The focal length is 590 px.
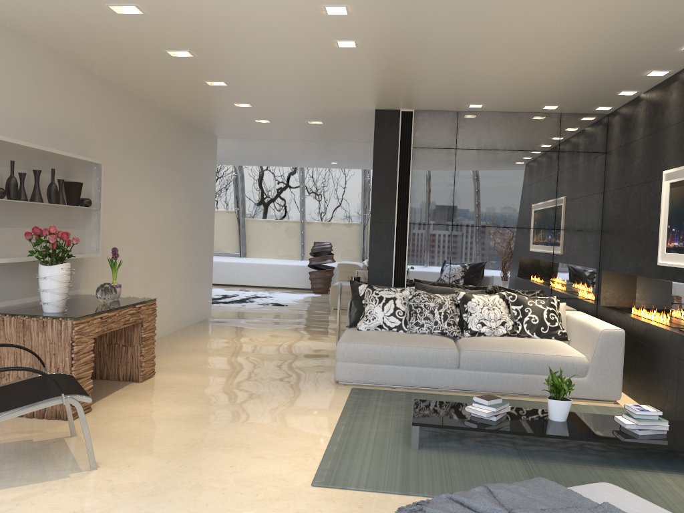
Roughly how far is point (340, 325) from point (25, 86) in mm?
4091

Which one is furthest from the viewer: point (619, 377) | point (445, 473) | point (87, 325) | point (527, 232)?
point (527, 232)

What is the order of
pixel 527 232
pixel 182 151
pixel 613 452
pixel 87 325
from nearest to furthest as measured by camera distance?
1. pixel 613 452
2. pixel 87 325
3. pixel 527 232
4. pixel 182 151

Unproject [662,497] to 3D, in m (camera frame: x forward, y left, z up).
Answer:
(3.38, -1.83, -1.37)

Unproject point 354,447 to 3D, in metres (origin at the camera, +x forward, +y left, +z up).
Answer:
(3.97, -0.08, -1.28)

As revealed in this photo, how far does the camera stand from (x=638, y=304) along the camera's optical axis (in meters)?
6.01

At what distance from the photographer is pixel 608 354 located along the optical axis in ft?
17.5

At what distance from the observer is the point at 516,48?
451cm

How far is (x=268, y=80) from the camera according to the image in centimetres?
578

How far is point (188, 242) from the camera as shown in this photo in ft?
28.0

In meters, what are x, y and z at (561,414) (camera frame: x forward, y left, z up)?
(4.12, -1.53, -1.10)

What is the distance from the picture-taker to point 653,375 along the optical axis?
5.13 meters

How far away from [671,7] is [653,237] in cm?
226

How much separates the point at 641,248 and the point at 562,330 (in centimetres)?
114

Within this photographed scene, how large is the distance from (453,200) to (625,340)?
2.33 m

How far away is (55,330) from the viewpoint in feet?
14.0

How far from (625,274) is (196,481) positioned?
520cm

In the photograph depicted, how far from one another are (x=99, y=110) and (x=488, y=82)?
12.5 ft

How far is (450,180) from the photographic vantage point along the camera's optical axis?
268 inches

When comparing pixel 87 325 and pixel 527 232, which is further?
pixel 527 232

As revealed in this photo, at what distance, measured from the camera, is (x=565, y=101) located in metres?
6.14

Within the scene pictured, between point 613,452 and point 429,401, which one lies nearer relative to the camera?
point 613,452
